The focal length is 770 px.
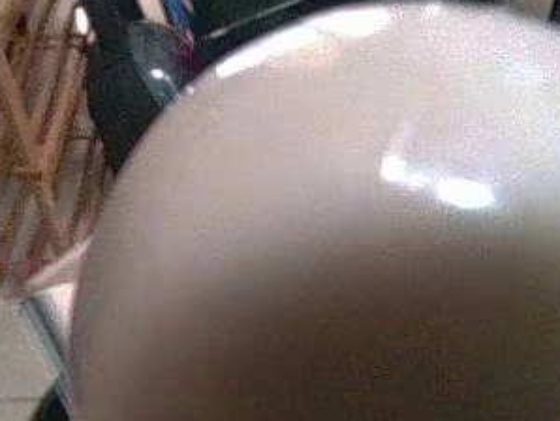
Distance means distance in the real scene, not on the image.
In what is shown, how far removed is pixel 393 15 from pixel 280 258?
0.064ft

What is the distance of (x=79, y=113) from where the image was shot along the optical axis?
1015mm

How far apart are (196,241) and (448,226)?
0.02m

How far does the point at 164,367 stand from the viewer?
0.176 ft

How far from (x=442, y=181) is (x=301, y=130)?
0.01 meters

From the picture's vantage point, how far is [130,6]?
1.01 metres

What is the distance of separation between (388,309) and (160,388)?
17 millimetres

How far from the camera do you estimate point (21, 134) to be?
2.628 feet

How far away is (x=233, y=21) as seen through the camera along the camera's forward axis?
958mm

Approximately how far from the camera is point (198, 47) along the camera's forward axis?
3.212 feet

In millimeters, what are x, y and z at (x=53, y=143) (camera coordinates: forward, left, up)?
(867, 256, 75)

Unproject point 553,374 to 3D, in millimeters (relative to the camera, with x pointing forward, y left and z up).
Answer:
(49, -17, -10)

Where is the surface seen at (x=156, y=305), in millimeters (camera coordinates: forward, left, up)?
(54, 9, -7)

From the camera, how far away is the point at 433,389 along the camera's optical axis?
0.05 meters

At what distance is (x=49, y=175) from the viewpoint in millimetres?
854

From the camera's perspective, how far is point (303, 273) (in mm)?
51
